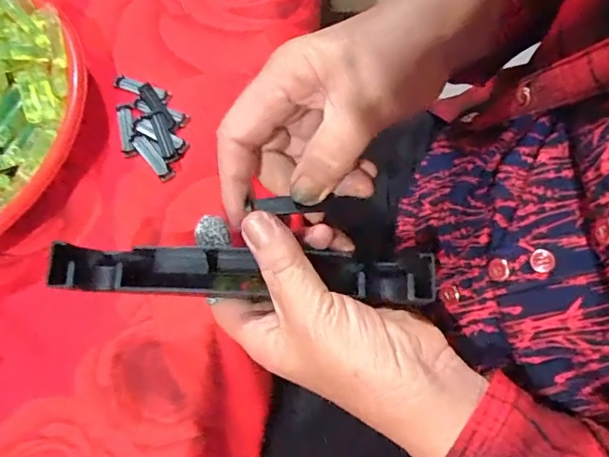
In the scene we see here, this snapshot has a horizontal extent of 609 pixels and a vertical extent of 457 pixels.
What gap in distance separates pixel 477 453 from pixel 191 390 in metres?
0.17

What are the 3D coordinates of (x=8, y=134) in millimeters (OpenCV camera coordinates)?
(-202, -64, 341)

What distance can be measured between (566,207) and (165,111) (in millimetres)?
273

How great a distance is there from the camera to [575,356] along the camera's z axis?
25.4cm

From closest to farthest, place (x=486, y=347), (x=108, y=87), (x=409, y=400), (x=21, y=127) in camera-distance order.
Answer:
(x=409, y=400) < (x=486, y=347) < (x=21, y=127) < (x=108, y=87)

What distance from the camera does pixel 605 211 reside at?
22.0 cm

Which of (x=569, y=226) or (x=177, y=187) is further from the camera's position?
(x=177, y=187)

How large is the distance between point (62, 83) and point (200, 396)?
0.23m

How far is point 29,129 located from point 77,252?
123mm

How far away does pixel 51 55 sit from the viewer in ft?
1.16

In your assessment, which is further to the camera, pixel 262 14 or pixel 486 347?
pixel 262 14

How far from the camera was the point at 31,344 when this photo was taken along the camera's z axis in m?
0.31

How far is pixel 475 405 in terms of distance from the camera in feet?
0.76

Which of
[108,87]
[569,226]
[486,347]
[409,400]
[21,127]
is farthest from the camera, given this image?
[108,87]

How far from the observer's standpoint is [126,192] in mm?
346

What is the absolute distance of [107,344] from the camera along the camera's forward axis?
0.31 m

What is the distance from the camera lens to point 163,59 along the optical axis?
387mm

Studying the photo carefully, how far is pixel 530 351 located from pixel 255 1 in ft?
1.07

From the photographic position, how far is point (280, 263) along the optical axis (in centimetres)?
23.6

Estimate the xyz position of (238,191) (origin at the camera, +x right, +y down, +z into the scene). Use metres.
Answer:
(-0.033, -0.018, 0.248)

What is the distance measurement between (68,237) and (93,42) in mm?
166

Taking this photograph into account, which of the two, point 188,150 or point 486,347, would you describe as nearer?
point 486,347

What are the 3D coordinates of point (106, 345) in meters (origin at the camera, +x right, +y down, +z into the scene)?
(-0.124, 0.073, 0.312)
